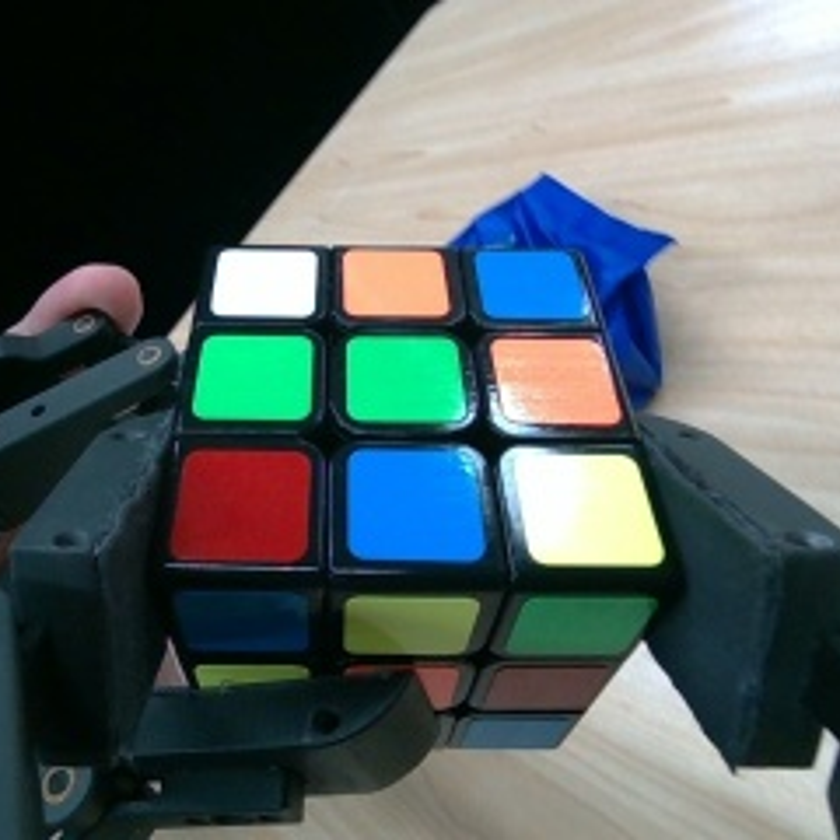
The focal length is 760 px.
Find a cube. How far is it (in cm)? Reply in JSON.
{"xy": [407, 488], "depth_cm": 8.1}
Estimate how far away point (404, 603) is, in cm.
7.6
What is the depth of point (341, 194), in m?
0.48
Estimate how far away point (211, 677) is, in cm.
9.0
